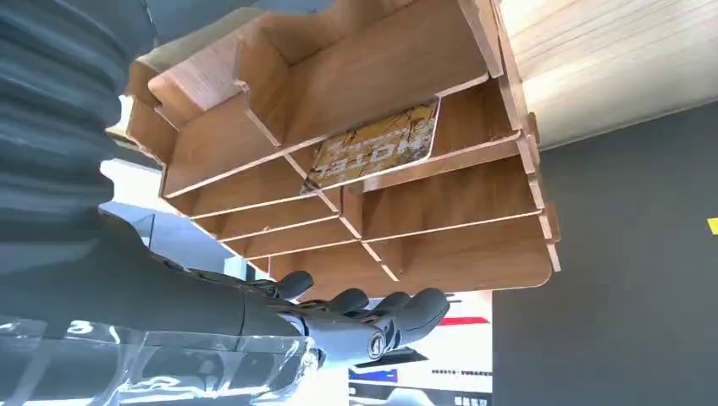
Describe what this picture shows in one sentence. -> A dark robotic hand is near a wooden organizer with several compartments, one of which holds a yellowish-brown card with white lettering, beside a dark grey surface.
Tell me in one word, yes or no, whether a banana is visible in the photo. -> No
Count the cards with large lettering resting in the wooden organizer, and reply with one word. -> One
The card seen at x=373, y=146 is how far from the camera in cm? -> 13.8 centimetres, roughly.
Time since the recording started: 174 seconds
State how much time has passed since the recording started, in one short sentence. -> 174 seconds have passed since the recording started.
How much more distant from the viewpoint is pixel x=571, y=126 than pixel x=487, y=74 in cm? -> by 18.2 centimetres
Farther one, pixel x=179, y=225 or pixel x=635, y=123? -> Pixel x=179, y=225, it's more distant.
